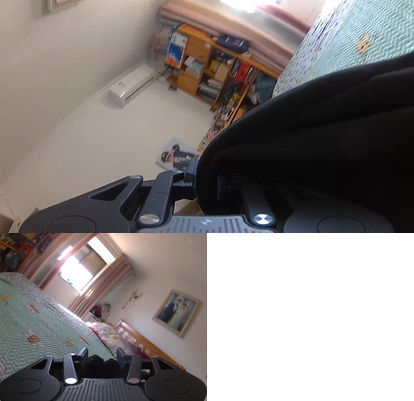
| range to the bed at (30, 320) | 0.56 metres |
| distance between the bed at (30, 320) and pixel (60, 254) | 2.12 metres |
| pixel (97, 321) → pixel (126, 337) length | 0.99 metres |
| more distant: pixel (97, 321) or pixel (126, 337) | pixel (97, 321) |
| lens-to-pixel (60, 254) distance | 2.00 metres |
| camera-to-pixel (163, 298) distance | 2.03 metres |
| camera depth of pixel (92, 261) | 3.14 metres |
